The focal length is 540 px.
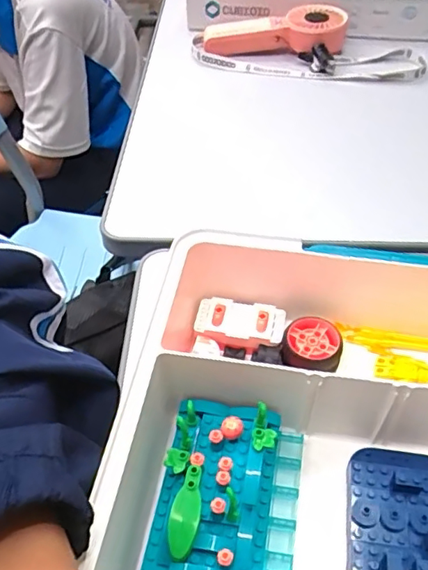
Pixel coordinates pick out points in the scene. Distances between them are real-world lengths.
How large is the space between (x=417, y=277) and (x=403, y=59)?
47.4cm

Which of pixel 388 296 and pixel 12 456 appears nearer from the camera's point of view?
pixel 12 456

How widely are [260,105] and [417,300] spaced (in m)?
0.45

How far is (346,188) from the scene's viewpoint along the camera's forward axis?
0.79 metres

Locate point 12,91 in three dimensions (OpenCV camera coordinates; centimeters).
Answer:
(-50.1, -48.1, 140.7)

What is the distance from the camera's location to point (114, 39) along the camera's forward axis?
4.123 ft

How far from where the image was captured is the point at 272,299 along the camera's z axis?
39.5 cm

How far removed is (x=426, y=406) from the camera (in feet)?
1.06

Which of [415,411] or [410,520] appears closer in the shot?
[410,520]

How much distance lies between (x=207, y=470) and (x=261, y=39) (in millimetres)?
595

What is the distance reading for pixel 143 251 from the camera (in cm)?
47.4

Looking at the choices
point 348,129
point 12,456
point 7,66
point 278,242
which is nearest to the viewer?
point 12,456

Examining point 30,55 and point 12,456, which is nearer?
point 12,456

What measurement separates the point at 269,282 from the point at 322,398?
104mm

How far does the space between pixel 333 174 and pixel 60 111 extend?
0.65 meters

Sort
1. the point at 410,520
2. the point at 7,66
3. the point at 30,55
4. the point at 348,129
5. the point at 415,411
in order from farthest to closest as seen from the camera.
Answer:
the point at 7,66 → the point at 30,55 → the point at 348,129 → the point at 415,411 → the point at 410,520

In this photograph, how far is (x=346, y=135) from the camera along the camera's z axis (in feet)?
2.41

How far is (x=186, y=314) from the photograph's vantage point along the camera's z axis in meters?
0.40

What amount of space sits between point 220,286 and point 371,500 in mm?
177

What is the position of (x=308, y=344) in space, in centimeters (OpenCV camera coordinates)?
(6.6, 4.2, 36.5)

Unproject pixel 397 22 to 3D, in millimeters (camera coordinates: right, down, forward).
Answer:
(247, -348, 730)

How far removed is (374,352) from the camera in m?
0.39

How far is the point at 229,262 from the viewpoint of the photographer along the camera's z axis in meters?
0.38
